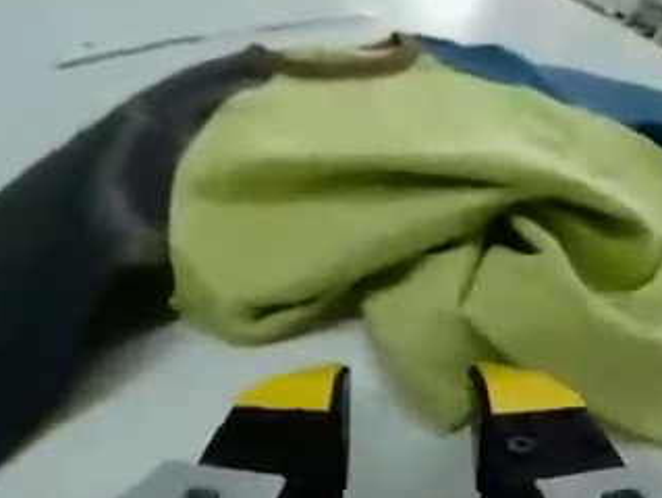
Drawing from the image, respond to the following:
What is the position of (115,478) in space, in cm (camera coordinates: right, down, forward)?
(-7.1, 7.4, 11.4)

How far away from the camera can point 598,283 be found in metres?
0.148

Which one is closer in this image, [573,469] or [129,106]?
[573,469]

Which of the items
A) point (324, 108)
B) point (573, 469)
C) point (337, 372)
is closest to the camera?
point (573, 469)

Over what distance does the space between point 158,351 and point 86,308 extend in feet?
0.100

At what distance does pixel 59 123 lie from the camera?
23.3 centimetres

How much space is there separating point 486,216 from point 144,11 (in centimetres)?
39.8

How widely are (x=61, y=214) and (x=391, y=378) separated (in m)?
0.147

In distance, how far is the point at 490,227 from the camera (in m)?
0.154

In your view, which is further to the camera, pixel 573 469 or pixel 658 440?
pixel 658 440

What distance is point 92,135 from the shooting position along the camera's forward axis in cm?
21.3

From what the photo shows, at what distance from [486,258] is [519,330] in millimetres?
30

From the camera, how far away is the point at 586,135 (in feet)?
0.749

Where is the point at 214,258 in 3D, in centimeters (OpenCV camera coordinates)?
(-4.4, 0.4, 16.3)

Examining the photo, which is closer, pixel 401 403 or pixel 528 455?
pixel 528 455

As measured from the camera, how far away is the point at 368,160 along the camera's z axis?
0.158 m

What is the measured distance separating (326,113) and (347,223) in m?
0.089

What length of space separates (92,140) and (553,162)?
0.224 meters

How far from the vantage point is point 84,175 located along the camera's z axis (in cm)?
18.0

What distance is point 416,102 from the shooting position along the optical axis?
23.9 cm

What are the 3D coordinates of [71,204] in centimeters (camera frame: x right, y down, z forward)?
(-11.4, -1.5, 16.7)

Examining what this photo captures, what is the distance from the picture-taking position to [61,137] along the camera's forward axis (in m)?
0.223

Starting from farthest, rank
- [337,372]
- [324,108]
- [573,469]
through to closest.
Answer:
[324,108]
[337,372]
[573,469]
